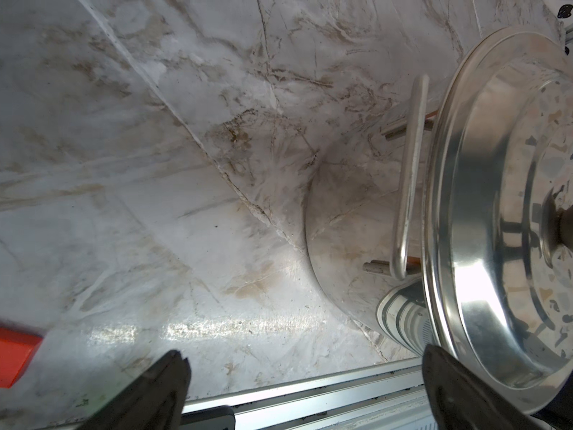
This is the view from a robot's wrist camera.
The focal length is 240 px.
What's the range from the camera to the lid in inches? Just the number.
Answer: 5.4
Gripper frame: the pot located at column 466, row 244's up/down offset from the tool axis in inches? Just the number. Use signs: + is up.
Answer: 0.8
Which way should I jog the tool to line it up with the lid, left or right?
Answer: right
The pot on the left side of the tool?
Answer: No
How far in front of the end effector tip, along its axis, is the pot in inches? Just the number.
Answer: 1.9
vertical offset, wrist-cam image, gripper line to the lid
Measure in inches. Just the number. Use signs: + is up.
Answer: 1.1
